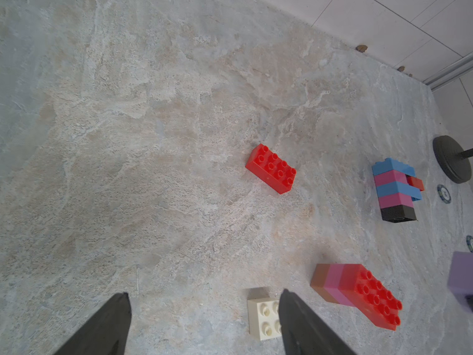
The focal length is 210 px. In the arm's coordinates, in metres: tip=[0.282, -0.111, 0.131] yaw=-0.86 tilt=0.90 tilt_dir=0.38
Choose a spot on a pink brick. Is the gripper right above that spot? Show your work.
Pink brick: at (393, 199)
Spot straight below the gripper: (159, 283)
Error right in the image: about 0.359 m
Error up in the image: about 0.104 m
Image right, in the arm's axes = (cos(yaw), sin(yaw)) = (cos(-0.86), sin(-0.86)) = (0.652, -0.758)
Image up, in the arm's axes = (-sin(yaw), cos(yaw)) = (0.758, 0.652)
Move = error right * image right + error up * image up = 0.359 * (0.652, -0.758) + 0.104 * (0.758, 0.652) = (0.313, -0.204) m
Target = tip + move = (0.282, -0.111) + (0.313, -0.204) = (0.595, -0.315) m
Length of the move = sqrt(0.313^2 + (-0.204)^2) = 0.374 m
Lined up (within 0.02 m)? 0.374 >= 0.02, so no
